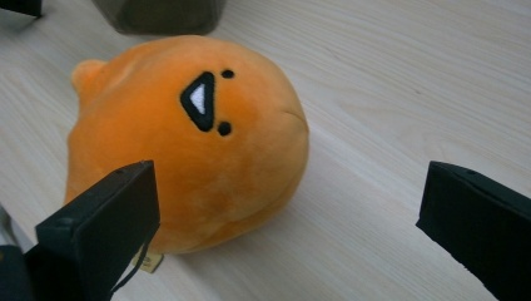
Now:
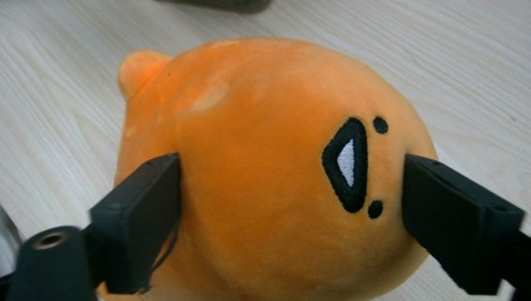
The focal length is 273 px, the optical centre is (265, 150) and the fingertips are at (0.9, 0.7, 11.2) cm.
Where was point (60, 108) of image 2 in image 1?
[45, 122]
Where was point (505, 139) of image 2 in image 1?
[411, 108]
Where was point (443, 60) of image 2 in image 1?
[359, 53]
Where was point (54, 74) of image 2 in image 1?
[41, 97]
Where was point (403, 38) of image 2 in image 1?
[326, 40]
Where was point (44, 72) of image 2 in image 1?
[33, 96]
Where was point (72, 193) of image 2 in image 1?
[53, 184]
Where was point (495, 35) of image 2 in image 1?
[402, 31]
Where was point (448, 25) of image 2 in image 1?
[364, 27]
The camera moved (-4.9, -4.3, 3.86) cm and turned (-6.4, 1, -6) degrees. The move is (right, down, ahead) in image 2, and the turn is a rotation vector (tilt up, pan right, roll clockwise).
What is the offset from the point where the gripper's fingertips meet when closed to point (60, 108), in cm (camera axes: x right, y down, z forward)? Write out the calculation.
Same point in image 1: (45, 122)
Lens distortion: small
Corrected for the turn = (45, 122) rotated by (6.4, -1, 6) degrees = (38, 66)
Parallax in y = 66 - 108 = -42 px
Pixels from centre = 66 - 150 = -84 px
Depth = (focal length × move down - pixels from centre × move ahead) / parallax = (273 × (-4.3) - (-84) × 3.86) / (-42) = (-1173.9 - (-324.24)) / (-42) = -849.66 / (-42) = 20.2 cm
Right of the camera = (x - centre x) × depth / focal length = (60 - 265) × 20.2 / 273 = -15.2 cm
Down from the camera = (y - centre y) × depth / focal length = (108 - 150) × 20.2 / 273 = -3.1 cm
From the fingertips = (right, down, depth) - fingertips = (-15.2, -3.1, 20.2) - (0.9, 0.7, 11.2) = (-16.1, -3.8, 9.0) cm
Is that point where the fingertips would close? no
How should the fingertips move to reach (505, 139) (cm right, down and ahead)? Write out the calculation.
Same point in image 1: (411, 108)
Lens distortion: small
Corrected for the turn = (411, 108) rotated by (6.4, -1, 6) degrees = (413, 92)
Parallax in x = 413 - 505 = -92 px
Pixels from centre = 413 - 265 = 148 px
Depth = (focal length × move right - pixels from centre × move ahead) / parallax = (273 × (-4.9) - 148 × 3.86) / (-92) = (-1337.7 - 571.28) / (-92) = -1908.98 / (-92) = 20.7 cm
Right of the camera ≈ 18.4 cm
Down from the camera ≈ -0.8 cm
From the fingertips = (right, down, depth) - fingertips = (18.4, -0.8, 20.7) - (0.9, 0.7, 11.2) = (17.5, -1.5, 9.5) cm
Is that point where the fingertips would close? no
